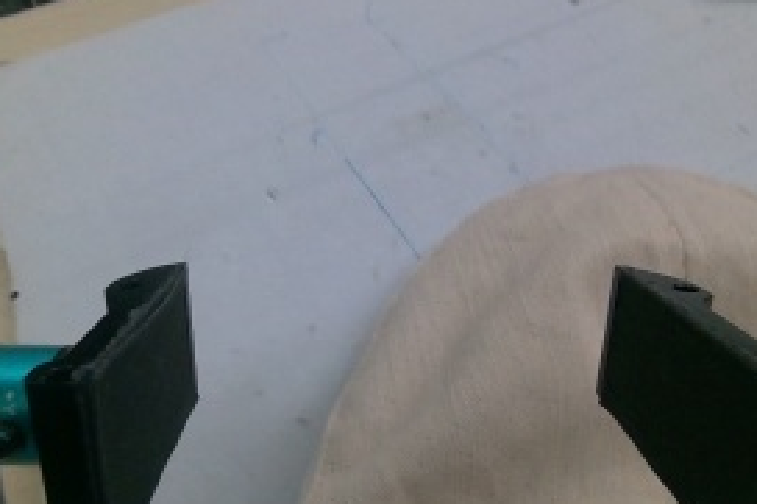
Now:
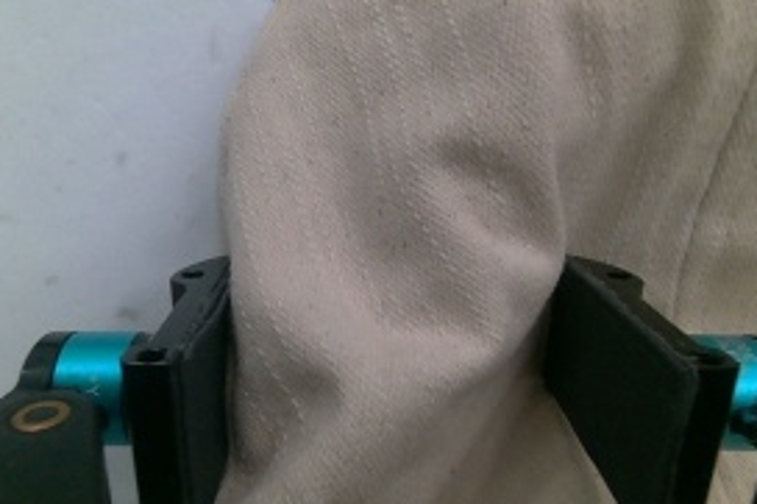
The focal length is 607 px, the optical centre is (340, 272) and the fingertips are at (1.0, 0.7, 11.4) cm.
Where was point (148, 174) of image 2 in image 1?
[326, 340]
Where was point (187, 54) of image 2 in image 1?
[359, 275]
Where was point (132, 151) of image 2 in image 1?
[318, 325]
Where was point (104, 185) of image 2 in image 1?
[299, 342]
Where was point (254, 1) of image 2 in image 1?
[404, 252]
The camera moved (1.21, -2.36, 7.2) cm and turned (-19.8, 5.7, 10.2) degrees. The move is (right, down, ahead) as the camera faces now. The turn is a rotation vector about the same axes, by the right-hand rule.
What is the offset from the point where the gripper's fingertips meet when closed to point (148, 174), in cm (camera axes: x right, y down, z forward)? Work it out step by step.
In image 1: (326, 340)
Lens distortion: small
Corrected for the turn = (326, 340) rotated by (19.8, -5.7, -10.2) degrees = (258, 135)
Disparity in x = 258 - 148 = 110 px
Pixels from centre = 258 - 340 = -82 px
Depth = (focal length * move right - pixels from centre * move ahead) / disparity = (607 * 1.21 - (-82) * 7.2) / 110 = (734.47 - (-590.4)) / 110 = 1324.87 / 110 = 12.0 cm
Right of the camera = (x - centre x) * depth / focal length = (148 - 340) * 12.0 / 607 = -3.8 cm
Down from the camera = (y - centre y) * depth / focal length = (174 - 272) * 12.0 / 607 = -1.9 cm
From the fingertips = (right, down, depth) - fingertips = (-3.8, -1.9, 12.0) - (1.0, 0.7, 11.4) = (-4.8, -2.6, 0.6) cm
Would the fingertips close on that exact spot? no
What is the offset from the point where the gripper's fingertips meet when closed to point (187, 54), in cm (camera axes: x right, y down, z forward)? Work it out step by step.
In image 1: (359, 275)
Lens distortion: small
Corrected for the turn = (359, 275) rotated by (19.8, -5.7, -10.2) degrees = (278, 60)
Disparity in x = 278 - 187 = 91 px
Pixels from centre = 278 - 340 = -62 px
Depth = (focal length * move right - pixels from centre * move ahead) / disparity = (607 * 1.21 - (-62) * 7.2) / 91 = (734.47 - (-446.4)) / 91 = 1180.87 / 91 = 13.0 cm
Right of the camera = (x - centre x) * depth / focal length = (187 - 340) * 13.0 / 607 = -3.3 cm
Down from the camera = (y - centre y) * depth / focal length = (54 - 272) * 13.0 / 607 = -4.7 cm
From the fingertips = (right, down, depth) - fingertips = (-3.3, -4.7, 13.0) - (1.0, 0.7, 11.4) = (-4.3, -5.4, 1.6) cm
Would the fingertips close on that exact spot? no
